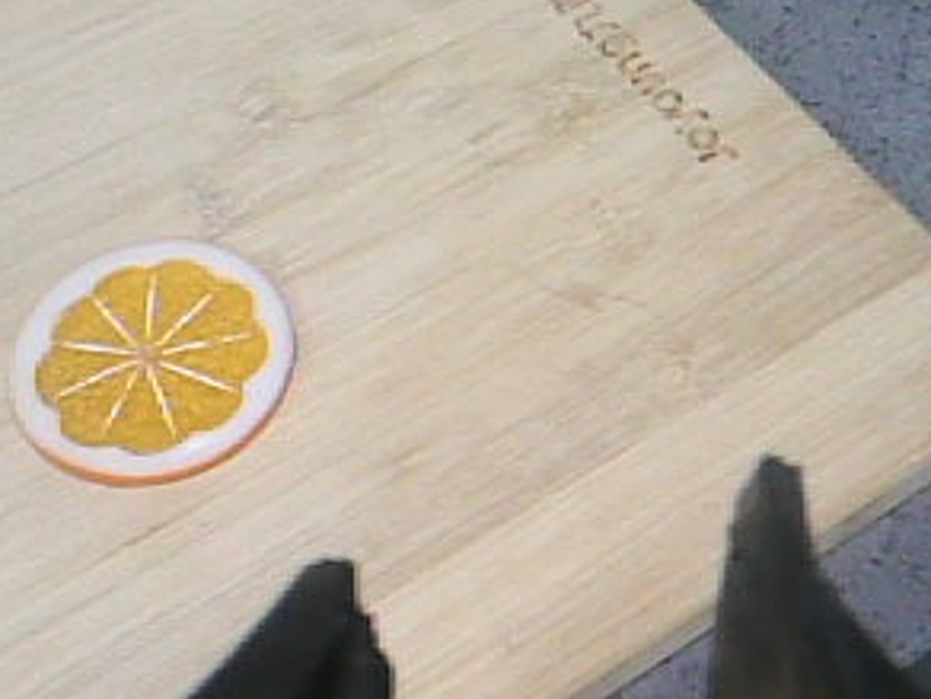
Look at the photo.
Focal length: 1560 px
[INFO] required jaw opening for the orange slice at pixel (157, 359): 0.058 meters
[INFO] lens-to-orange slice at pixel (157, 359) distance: 0.323 meters
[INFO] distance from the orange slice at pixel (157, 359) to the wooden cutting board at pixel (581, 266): 0.092 meters
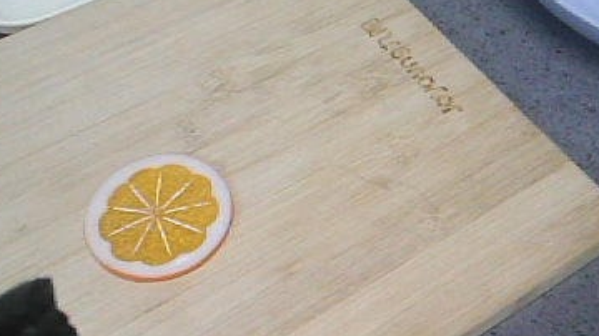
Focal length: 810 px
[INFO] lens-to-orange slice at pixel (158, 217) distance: 0.325 meters
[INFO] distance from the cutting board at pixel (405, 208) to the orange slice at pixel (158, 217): 0.099 meters
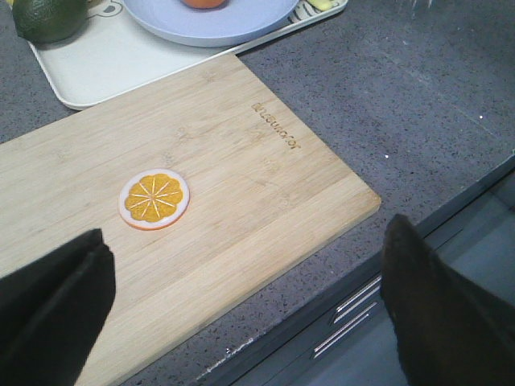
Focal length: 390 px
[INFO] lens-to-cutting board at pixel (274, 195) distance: 0.333 meters
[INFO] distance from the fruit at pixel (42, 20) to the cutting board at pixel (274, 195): 0.322 meters
